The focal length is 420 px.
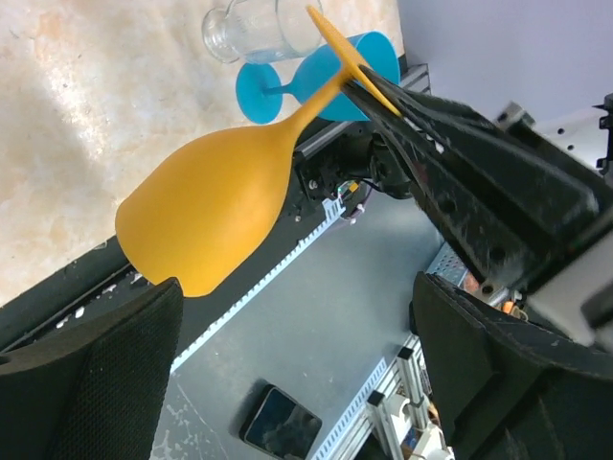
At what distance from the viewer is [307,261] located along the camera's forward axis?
2.000ft

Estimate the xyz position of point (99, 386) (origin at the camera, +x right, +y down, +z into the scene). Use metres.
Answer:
(-0.043, 0.032, 0.085)

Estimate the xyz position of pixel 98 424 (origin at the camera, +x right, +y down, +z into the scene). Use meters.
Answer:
(-0.043, 0.040, 0.084)

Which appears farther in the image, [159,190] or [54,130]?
[54,130]

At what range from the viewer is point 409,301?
88.0cm

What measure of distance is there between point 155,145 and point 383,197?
44.2 centimetres

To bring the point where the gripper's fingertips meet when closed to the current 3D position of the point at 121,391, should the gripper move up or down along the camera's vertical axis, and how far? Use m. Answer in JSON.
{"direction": "down", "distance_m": 0.018}

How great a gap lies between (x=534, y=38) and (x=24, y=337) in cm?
80.4

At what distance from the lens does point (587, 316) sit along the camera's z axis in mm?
162

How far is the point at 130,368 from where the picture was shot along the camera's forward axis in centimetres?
10.0

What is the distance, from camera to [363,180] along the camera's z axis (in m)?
0.66

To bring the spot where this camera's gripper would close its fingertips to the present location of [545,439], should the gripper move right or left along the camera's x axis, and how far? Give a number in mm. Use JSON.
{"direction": "right", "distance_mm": 42}

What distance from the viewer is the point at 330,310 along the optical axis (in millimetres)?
672

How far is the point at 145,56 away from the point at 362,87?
275 millimetres

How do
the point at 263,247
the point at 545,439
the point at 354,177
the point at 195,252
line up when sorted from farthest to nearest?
the point at 354,177, the point at 263,247, the point at 195,252, the point at 545,439

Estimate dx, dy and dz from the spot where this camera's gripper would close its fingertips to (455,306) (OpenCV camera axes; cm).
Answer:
(4.1, 0.1, -3.8)

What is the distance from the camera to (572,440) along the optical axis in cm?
6.4

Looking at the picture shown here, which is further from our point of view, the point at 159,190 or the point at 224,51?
the point at 224,51

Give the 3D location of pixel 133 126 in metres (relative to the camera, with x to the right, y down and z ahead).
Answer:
(-0.165, -0.098, 0.392)

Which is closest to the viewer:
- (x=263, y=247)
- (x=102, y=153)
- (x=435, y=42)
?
(x=102, y=153)

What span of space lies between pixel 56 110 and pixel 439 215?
317 mm

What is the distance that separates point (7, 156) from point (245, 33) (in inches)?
9.05

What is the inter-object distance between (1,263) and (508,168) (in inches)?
14.46

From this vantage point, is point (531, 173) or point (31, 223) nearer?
point (531, 173)

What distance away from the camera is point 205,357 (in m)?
0.49

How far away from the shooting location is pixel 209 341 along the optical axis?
492mm

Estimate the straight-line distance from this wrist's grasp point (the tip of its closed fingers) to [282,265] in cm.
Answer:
42.1
